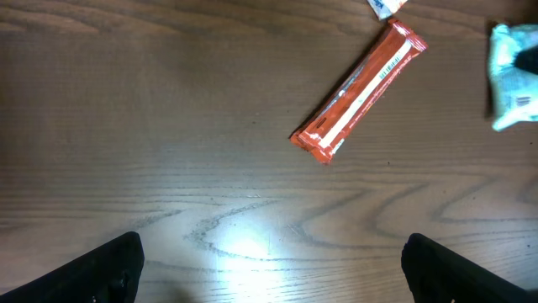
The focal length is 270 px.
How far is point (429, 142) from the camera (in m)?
0.346
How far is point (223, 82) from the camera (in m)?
0.284
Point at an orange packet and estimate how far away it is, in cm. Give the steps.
Location: (320, 137)
Endpoints: (308, 151), (411, 30)
Apparent span = √((411 − 308)² + (151 − 30)²) = 159 px
Real span ≈ 17.1 cm
Depth = focal length × real span / apparent span = 270 × 17.1 / 159 = 29.0 cm
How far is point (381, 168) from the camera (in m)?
0.335
